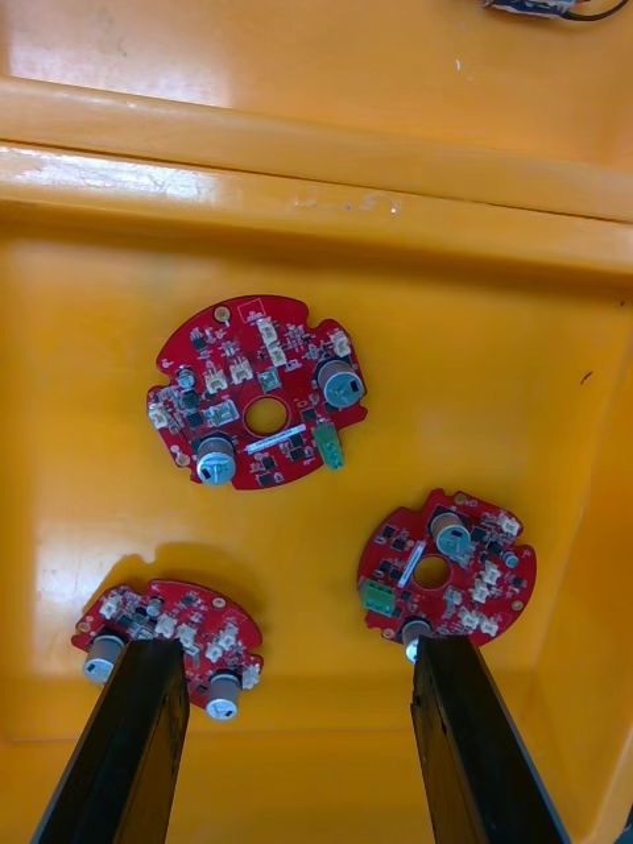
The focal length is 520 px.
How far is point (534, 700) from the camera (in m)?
0.304
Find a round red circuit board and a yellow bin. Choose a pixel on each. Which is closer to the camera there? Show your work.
Round red circuit board: pixel (210, 631), depth ≈ 25.3 cm
Yellow bin: pixel (474, 218), depth ≈ 15.7 cm
Compare the depths: 15.7 < 25.3
Answer: yellow bin
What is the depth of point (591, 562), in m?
0.268
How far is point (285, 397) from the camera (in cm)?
22.7
